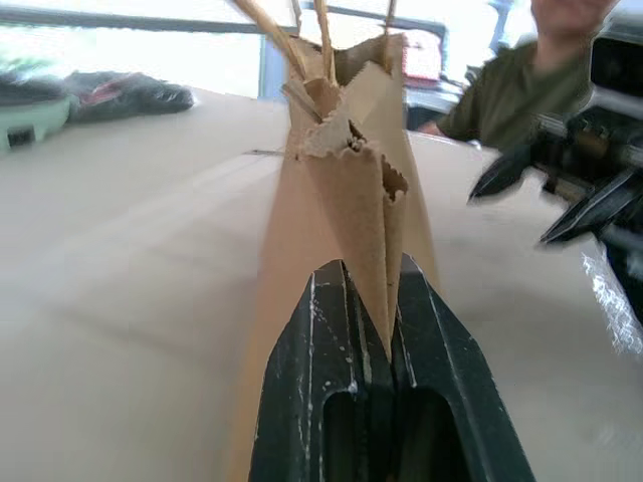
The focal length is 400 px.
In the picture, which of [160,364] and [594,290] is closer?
[160,364]

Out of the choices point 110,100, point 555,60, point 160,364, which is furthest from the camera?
point 555,60

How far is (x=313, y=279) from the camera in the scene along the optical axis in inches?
2.77

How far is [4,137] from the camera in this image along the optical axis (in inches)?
16.40

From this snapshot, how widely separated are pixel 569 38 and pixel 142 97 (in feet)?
3.035

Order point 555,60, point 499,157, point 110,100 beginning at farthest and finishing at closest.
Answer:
point 555,60 > point 110,100 > point 499,157

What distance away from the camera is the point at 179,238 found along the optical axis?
310mm

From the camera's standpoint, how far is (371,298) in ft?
0.219

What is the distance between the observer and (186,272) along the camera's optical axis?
0.892 feet

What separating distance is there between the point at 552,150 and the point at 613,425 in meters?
0.151

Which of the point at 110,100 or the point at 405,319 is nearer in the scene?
the point at 405,319

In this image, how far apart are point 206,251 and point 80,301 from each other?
0.297 feet

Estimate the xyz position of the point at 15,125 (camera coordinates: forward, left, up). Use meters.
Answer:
(0.422, 0.332, 0.124)

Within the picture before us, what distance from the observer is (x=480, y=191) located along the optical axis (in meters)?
0.249

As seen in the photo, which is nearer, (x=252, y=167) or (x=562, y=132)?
(x=562, y=132)

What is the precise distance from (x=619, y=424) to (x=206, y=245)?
27.8 cm

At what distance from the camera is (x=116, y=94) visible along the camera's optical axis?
54.4cm

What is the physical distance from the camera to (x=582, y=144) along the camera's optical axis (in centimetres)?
21.8

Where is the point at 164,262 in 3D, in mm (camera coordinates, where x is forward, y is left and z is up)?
(279, 112, -16)

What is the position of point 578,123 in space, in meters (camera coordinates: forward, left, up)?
(0.219, -0.141, 0.065)

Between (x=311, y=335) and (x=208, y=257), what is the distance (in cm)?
24.4

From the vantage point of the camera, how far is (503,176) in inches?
9.44
